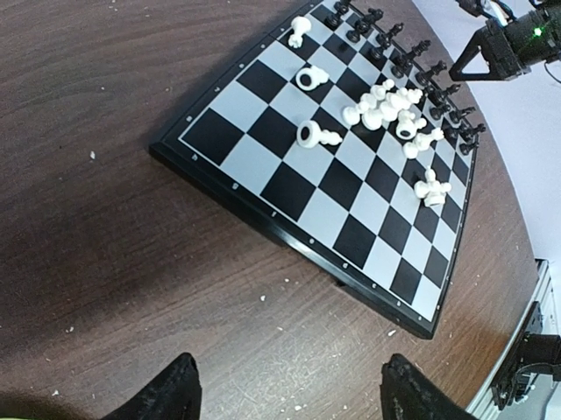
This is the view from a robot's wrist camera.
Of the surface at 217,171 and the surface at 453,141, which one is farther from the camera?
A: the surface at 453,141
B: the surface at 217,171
A
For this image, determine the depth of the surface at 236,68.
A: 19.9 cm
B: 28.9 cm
A
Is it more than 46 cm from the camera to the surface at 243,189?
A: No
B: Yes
A
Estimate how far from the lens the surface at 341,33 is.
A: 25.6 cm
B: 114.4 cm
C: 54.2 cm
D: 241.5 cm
A
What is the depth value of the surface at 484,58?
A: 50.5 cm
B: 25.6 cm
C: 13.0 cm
B
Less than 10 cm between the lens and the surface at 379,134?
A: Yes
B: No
B
